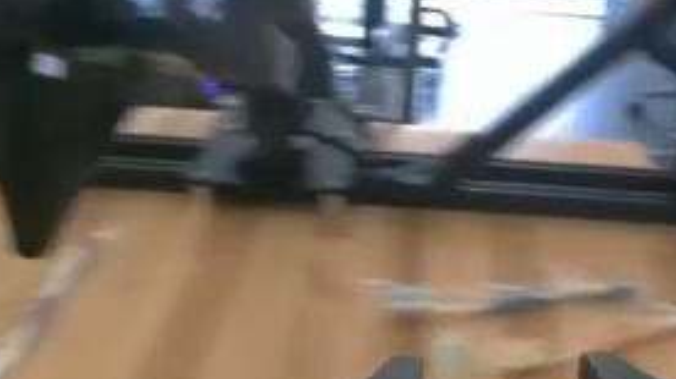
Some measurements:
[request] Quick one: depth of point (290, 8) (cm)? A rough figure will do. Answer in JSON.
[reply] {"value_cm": 60}
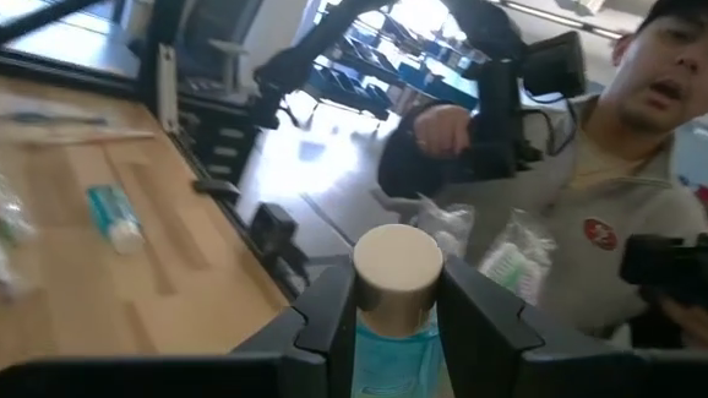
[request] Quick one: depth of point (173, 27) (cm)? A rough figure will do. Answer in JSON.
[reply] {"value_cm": 64}
